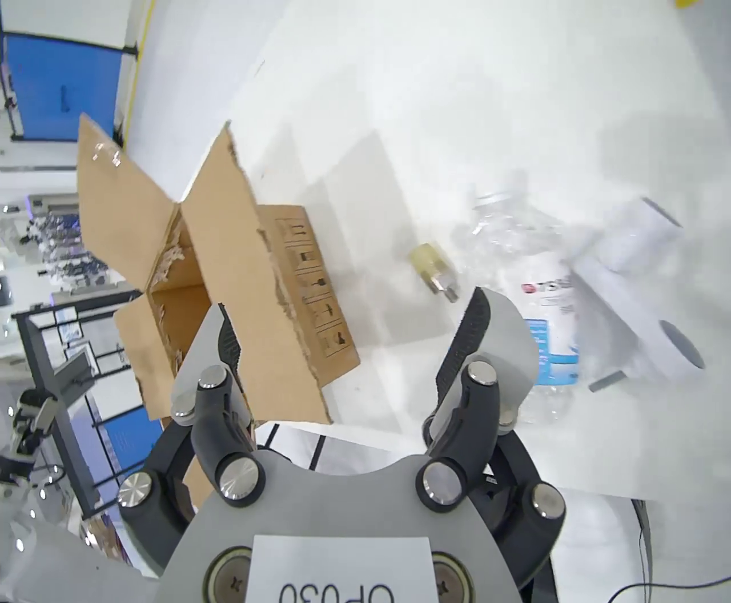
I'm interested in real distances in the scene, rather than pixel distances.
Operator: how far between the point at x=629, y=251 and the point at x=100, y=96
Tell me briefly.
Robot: About 429.0 cm.
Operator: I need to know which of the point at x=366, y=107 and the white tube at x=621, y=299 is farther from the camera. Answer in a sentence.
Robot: The point at x=366, y=107 is further.
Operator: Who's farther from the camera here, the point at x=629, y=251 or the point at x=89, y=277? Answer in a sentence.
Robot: That would be the point at x=89, y=277.
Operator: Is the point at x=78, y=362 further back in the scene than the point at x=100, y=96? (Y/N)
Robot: N
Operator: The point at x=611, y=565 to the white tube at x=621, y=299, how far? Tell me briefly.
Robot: About 69.4 cm apart.
